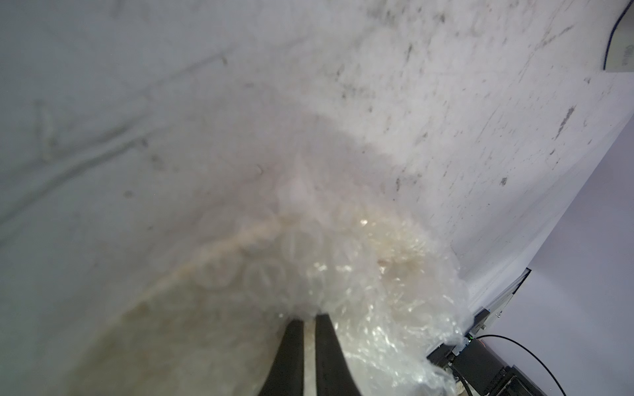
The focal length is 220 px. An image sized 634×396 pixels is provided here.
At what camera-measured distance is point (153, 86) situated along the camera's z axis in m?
0.04

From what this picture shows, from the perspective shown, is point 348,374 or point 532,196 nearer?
point 348,374

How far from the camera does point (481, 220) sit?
180mm

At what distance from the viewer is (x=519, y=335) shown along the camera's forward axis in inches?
24.33

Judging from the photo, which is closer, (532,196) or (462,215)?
(462,215)

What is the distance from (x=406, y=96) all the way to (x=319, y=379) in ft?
0.30

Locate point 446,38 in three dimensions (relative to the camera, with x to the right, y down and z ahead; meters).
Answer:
(0.047, -0.052, 0.078)

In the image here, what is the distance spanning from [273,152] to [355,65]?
1.35 inches

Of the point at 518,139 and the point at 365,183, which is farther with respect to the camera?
the point at 518,139

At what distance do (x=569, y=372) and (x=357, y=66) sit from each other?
913mm

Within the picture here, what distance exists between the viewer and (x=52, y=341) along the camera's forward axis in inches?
2.18

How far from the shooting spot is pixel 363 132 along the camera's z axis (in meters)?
0.08

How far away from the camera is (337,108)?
0.07 m

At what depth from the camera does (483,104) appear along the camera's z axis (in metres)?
0.11

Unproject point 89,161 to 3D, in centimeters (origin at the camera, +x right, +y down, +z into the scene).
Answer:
(-4.5, -0.6, 4.5)

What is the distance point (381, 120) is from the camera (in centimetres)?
7.9

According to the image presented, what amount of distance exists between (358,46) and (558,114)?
198 millimetres

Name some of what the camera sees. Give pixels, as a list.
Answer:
- pale plate [164,301]
